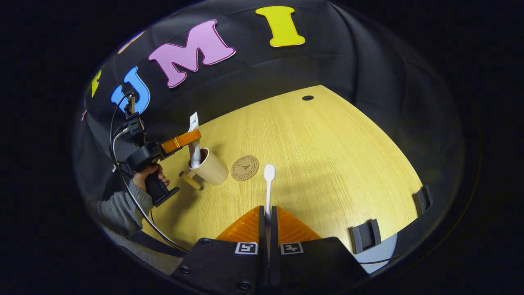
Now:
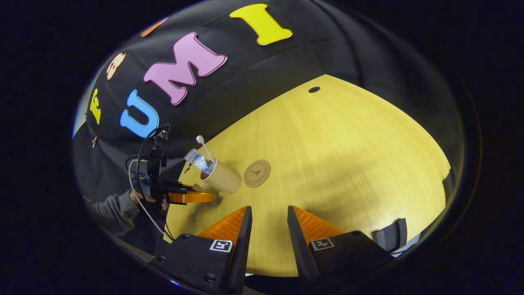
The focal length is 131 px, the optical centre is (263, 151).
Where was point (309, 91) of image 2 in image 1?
[303, 98]
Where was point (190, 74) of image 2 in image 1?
[195, 60]
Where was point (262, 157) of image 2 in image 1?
[251, 152]
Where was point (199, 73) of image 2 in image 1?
[204, 61]
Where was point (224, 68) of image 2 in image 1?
[230, 61]
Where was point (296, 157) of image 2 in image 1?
[284, 157]
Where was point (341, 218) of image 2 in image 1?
[321, 215]
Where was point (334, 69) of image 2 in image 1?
[331, 82]
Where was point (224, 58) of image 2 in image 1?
[233, 51]
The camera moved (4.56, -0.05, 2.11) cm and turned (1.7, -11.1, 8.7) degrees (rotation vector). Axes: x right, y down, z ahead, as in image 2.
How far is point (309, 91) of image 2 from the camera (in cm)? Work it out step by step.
Same point in image 1: (303, 98)
Lens distortion: too large to triangulate
Depth ~ 48.2 cm
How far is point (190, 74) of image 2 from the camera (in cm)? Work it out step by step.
Same point in image 1: (195, 60)
Lens distortion: too large to triangulate
Depth ~ 42.8 cm
